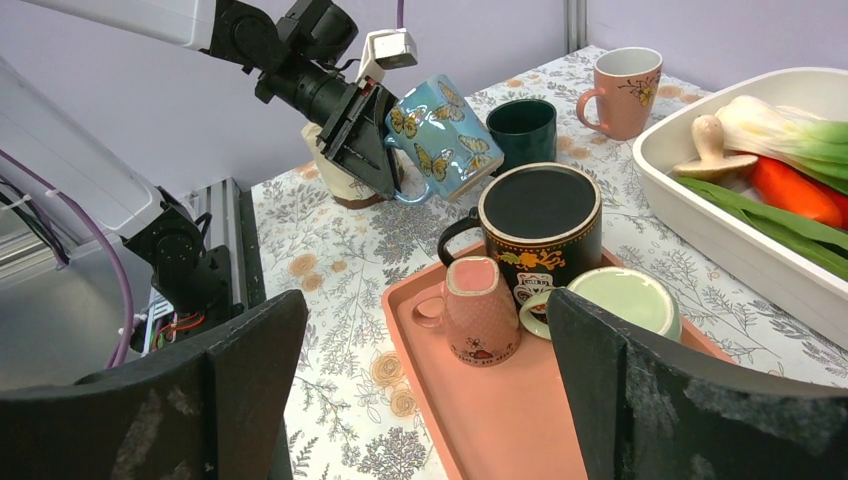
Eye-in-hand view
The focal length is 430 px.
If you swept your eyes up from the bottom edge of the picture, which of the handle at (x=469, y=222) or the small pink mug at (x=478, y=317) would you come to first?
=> the small pink mug
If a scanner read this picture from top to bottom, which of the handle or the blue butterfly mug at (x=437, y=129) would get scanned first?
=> the blue butterfly mug
